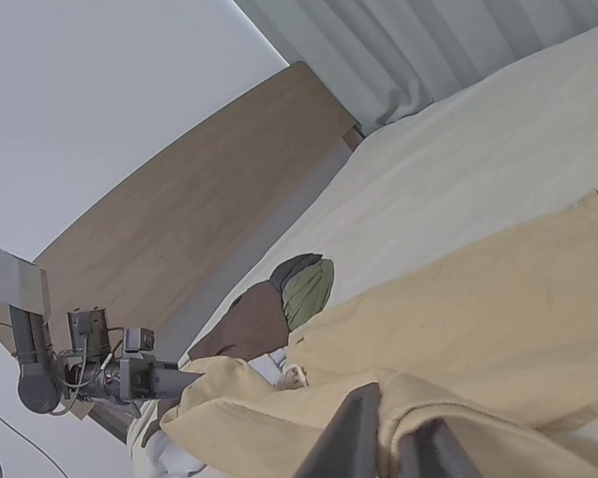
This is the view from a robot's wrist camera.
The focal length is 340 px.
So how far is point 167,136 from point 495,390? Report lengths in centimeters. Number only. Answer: 125.7
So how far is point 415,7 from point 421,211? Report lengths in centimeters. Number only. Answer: 88.1
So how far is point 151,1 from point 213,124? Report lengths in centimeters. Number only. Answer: 62.5
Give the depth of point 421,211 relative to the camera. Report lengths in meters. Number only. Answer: 0.584
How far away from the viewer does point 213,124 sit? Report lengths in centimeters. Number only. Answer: 122.8
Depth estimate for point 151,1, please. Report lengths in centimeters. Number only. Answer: 120.6
